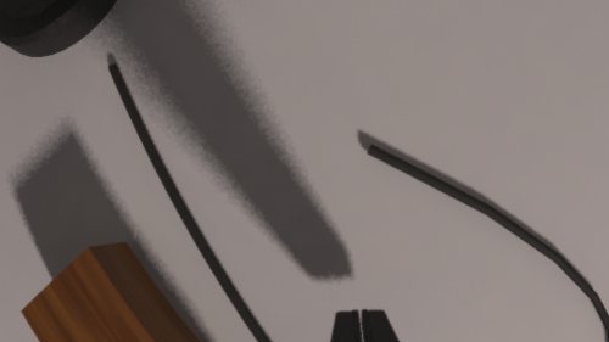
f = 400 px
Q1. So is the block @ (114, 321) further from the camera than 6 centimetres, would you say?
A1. Yes

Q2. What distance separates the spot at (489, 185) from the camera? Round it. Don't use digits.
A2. Fifteen centimetres

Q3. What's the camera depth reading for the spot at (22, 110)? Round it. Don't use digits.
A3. Seventeen centimetres

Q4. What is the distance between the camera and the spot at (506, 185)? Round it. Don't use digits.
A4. Fifteen centimetres

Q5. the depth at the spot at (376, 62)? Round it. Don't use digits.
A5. Sixteen centimetres

